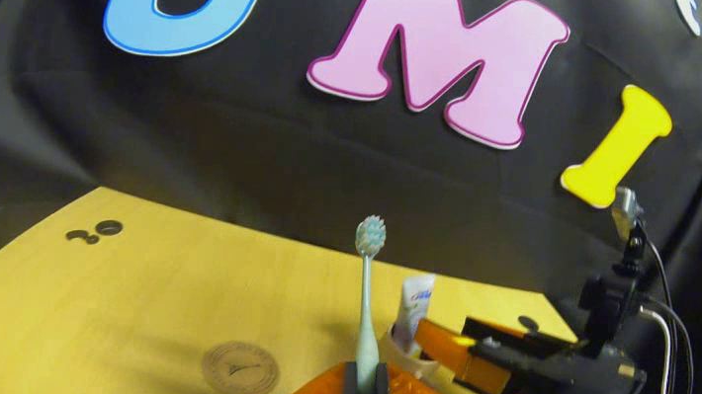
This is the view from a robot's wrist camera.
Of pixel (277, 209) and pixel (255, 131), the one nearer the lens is pixel (255, 131).
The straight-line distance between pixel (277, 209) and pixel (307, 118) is 19.1 cm.
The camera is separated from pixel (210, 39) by 38.0 cm.
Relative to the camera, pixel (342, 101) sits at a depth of 45.4 cm.
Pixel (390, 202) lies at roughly 54.9 cm from the camera.
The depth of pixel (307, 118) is 46.7 cm.
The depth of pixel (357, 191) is 53.6 cm.
